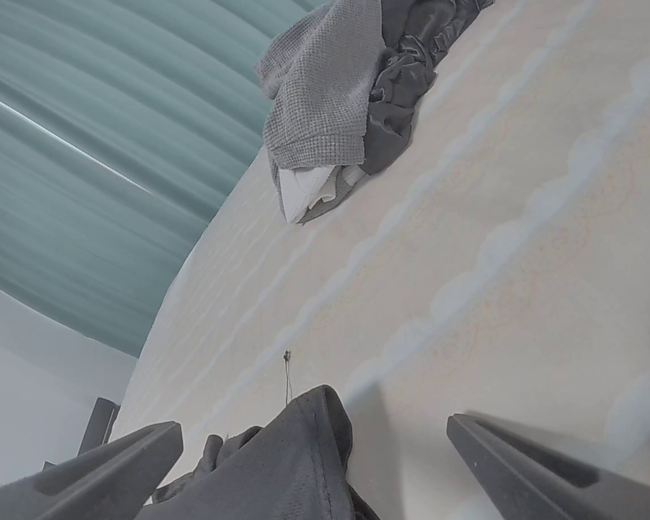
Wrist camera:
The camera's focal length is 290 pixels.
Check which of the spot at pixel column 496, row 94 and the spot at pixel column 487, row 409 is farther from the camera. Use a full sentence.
Of the spot at pixel column 496, row 94 and the spot at pixel column 487, row 409, the one farther from the camera is the spot at pixel column 496, row 94.
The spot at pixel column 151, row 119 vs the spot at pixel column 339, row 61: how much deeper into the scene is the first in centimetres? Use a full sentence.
Taking the spot at pixel column 339, row 61 as the reference, the spot at pixel column 151, row 119 is farther away by 103.8 centimetres.
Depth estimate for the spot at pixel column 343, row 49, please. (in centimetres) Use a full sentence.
Along the camera's viewing axis, the spot at pixel column 343, row 49 is 22.1 centimetres out.
